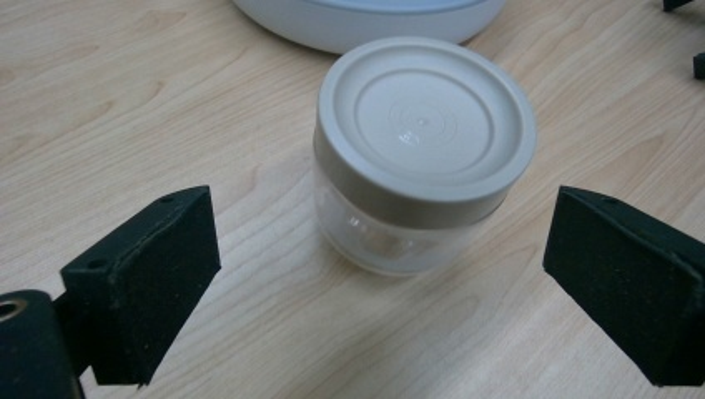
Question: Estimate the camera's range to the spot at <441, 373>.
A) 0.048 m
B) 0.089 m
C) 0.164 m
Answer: C) 0.164 m

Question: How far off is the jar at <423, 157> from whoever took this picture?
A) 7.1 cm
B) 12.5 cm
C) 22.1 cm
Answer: B) 12.5 cm

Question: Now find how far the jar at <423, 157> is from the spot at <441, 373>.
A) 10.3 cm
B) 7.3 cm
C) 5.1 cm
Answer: A) 10.3 cm

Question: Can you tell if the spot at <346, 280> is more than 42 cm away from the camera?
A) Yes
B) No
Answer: B) No

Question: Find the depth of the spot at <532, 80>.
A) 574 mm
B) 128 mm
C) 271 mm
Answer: C) 271 mm

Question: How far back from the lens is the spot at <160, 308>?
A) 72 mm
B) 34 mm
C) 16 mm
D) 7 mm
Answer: A) 72 mm

